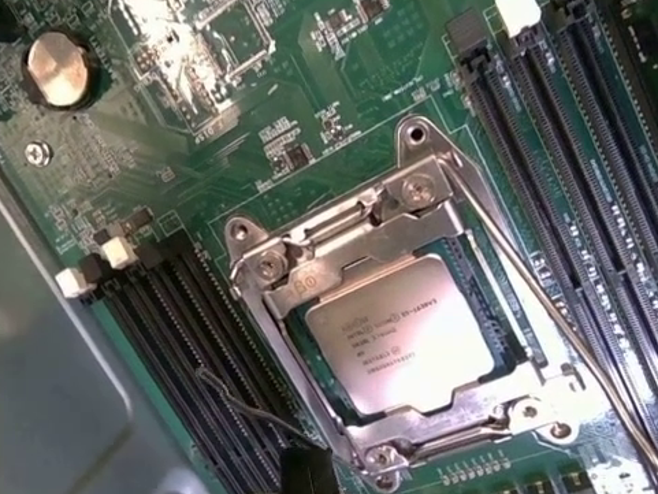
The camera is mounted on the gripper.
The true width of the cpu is 4.3 cm.
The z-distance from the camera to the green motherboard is 13.7 cm.
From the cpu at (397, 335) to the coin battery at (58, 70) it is 12.4 cm.
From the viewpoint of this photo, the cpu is 15.2 cm away.
